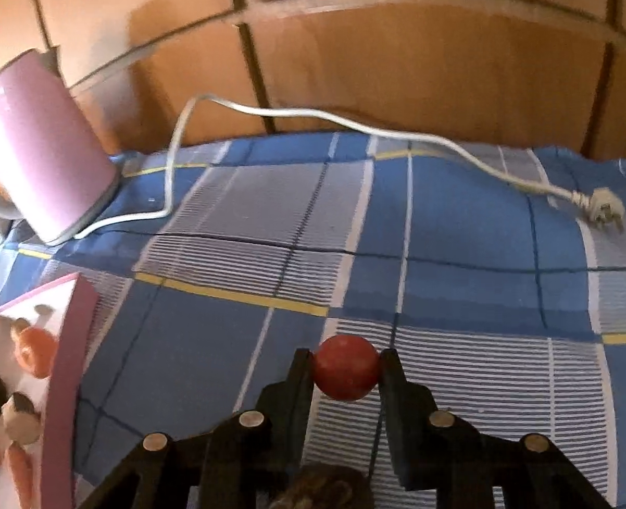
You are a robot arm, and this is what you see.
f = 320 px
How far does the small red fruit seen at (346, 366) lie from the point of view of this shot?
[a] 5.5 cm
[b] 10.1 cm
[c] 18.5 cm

b

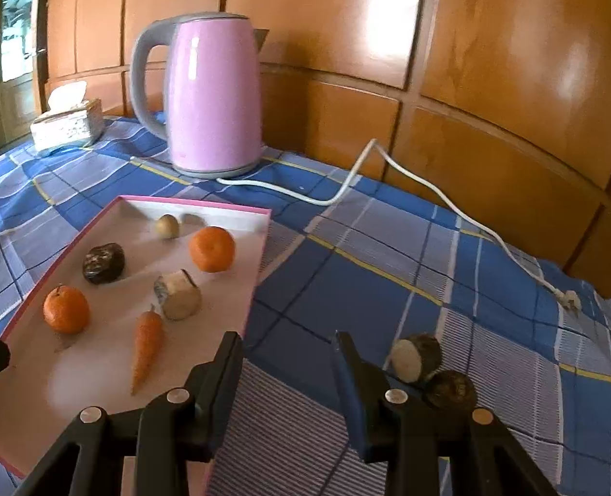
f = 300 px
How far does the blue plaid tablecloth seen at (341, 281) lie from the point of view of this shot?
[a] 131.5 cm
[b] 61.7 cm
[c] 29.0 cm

c

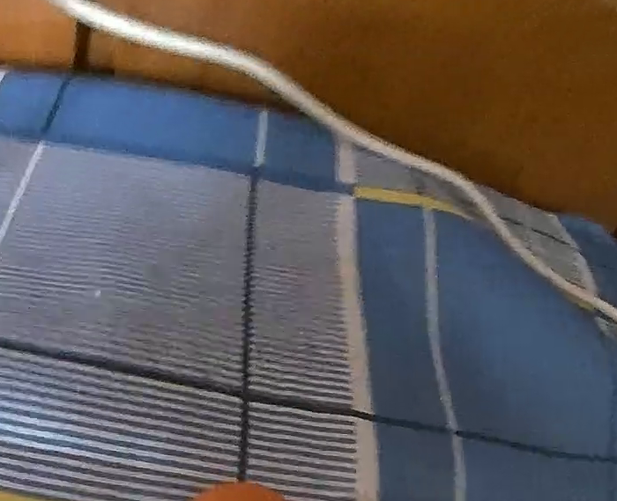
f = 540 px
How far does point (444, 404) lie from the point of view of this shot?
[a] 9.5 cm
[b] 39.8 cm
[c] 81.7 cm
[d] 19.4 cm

d

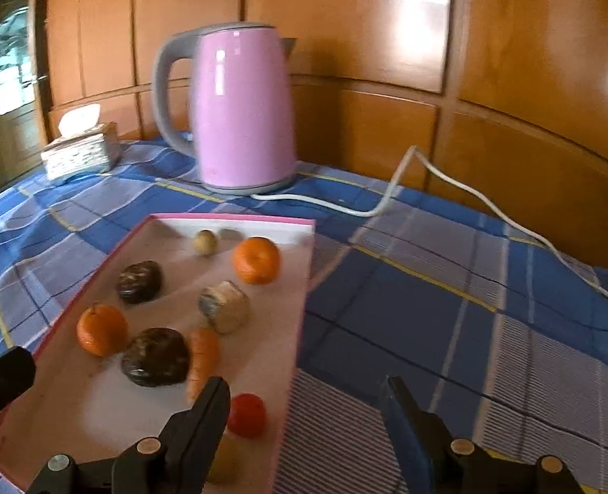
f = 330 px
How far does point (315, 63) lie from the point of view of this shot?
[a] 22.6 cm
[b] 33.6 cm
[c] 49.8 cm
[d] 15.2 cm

c

